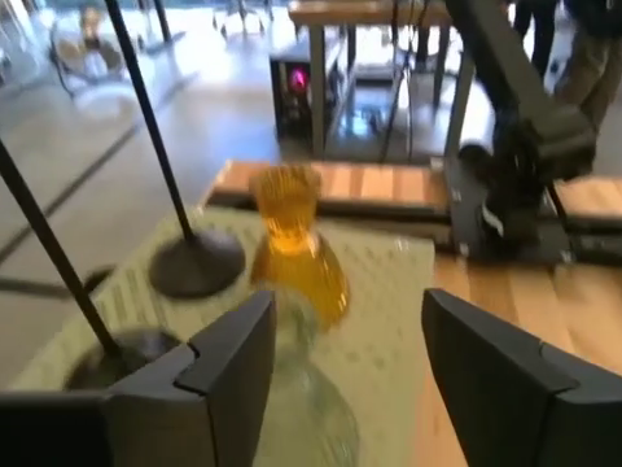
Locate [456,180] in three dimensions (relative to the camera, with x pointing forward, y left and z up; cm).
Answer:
(58.3, -20.3, 7.3)

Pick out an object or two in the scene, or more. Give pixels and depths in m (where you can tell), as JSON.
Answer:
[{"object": "clear-grey holder", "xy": [314, 409]}, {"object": "amber holder", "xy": [294, 247], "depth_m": 0.238}]

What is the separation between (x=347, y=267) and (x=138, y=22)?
16.000 feet

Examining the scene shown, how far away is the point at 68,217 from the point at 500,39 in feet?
7.120

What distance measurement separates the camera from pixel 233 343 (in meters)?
0.074

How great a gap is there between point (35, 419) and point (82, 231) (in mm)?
2210

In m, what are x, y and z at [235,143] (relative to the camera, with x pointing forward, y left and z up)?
(2.535, 0.455, 0.541)

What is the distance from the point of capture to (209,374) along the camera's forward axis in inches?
2.48

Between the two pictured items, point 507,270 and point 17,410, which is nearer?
point 17,410

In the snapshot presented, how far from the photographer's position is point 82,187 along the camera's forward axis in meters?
2.295

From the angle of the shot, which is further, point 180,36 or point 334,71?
point 180,36

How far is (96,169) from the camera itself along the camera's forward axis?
243.9 centimetres

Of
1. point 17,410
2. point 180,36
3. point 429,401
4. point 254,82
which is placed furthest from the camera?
point 180,36

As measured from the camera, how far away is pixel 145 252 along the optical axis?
12.71 inches

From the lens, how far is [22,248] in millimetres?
1916

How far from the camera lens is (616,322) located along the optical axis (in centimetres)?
42.3

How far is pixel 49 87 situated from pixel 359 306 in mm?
4233

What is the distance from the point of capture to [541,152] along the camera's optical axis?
39.2 centimetres
